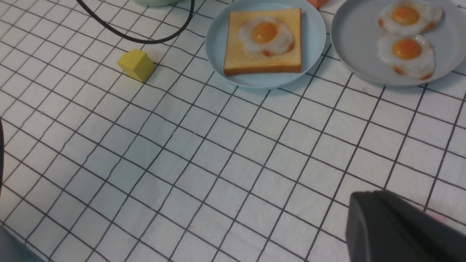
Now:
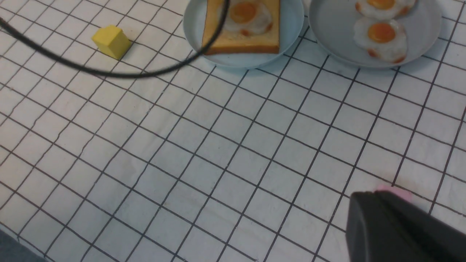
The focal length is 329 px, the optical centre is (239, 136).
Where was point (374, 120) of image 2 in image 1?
[402, 140]
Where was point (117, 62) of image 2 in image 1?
[142, 84]
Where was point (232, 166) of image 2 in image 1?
[256, 189]
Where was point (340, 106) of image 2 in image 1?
[366, 125]
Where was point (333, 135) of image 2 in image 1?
[360, 156]
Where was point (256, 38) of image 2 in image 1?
[278, 58]
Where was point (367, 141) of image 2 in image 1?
[396, 162]
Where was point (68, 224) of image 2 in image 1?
[97, 248]
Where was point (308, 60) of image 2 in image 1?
[331, 78]
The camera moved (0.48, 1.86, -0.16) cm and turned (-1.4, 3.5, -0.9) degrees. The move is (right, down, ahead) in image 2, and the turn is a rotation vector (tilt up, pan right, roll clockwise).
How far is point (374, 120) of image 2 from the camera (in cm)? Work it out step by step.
In image 1: (402, 140)
Lens distortion: small
With the camera's turn undone = (402, 140) rotated by (1.4, -3.5, 0.9) degrees = (378, 134)
Parallax in y = 134 - 120 = 14 px
Pixels from centre = 134 - 136 = -2 px
Depth = (focal length · move down - pixels from centre · move ahead) / parallax = (329 · 1.86 - (-2) · (-0.16)) / 14 = (611.94 - 0.32) / 14 = 611.62 / 14 = 43.7 cm
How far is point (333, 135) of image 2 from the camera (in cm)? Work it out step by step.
In image 1: (360, 156)
Lens distortion: small
With the camera's turn undone = (360, 156) rotated by (1.4, -3.5, 0.9) degrees = (337, 149)
Parallax in y = 149 - 135 = 14 px
Pixels from centre = 149 - 136 = 13 px
Depth = (focal length · move down - pixels from centre · move ahead) / parallax = (329 · 1.86 - 13 · (-0.16)) / 14 = (611.94 - (-2.08)) / 14 = 614.02 / 14 = 43.9 cm
